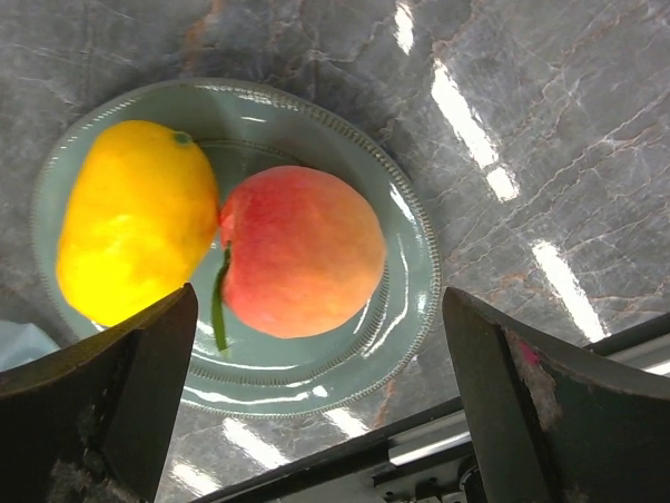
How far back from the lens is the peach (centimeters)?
15.5 cm
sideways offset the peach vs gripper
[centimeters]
0.7 cm to the left
